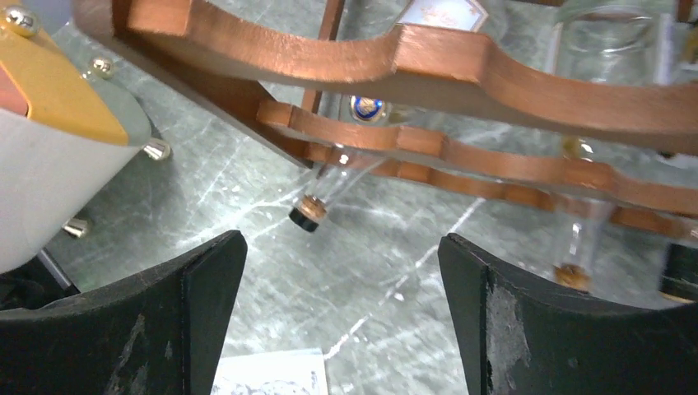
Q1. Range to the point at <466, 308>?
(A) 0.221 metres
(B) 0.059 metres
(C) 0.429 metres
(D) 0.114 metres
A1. (D) 0.114 metres

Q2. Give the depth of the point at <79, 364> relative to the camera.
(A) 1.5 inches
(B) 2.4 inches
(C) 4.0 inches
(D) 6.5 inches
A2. (B) 2.4 inches

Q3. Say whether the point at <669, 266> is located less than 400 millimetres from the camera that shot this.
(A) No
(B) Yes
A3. (B) Yes

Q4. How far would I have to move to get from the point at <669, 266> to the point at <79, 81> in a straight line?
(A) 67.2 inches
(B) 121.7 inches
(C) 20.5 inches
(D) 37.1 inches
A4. (C) 20.5 inches

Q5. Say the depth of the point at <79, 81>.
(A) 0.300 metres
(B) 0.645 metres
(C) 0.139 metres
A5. (A) 0.300 metres

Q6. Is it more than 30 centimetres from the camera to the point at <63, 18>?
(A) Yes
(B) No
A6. (A) Yes

